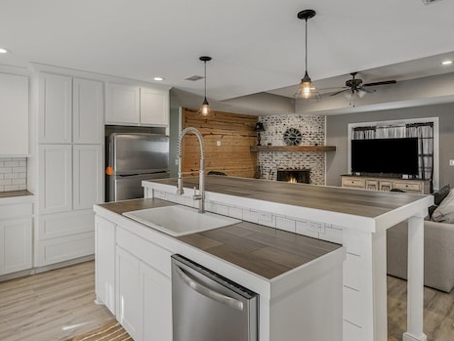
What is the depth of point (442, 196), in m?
3.809
